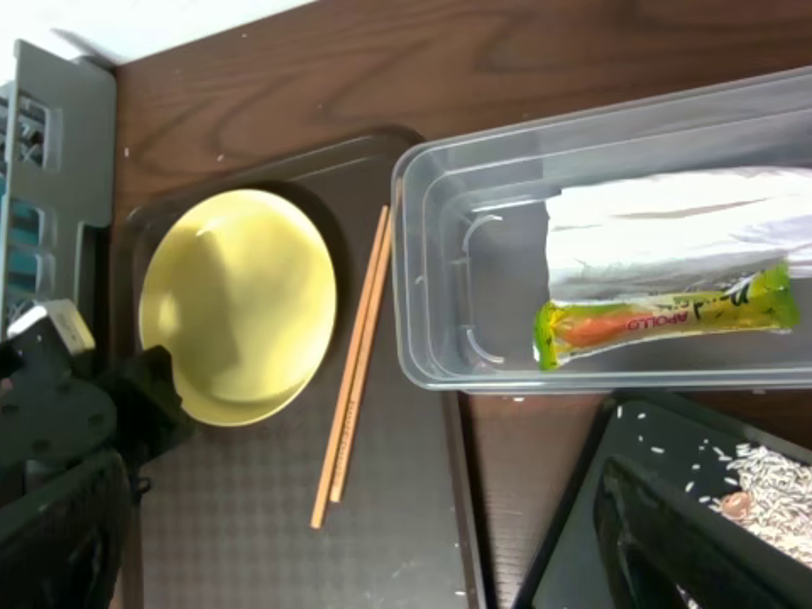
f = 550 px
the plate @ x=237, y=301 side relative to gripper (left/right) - left
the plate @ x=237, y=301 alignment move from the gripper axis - left 9.9 centimetres / down 11.6 centimetres
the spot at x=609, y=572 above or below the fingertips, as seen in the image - below
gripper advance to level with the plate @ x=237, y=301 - 33.8 centimetres
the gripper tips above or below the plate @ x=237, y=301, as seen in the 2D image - below
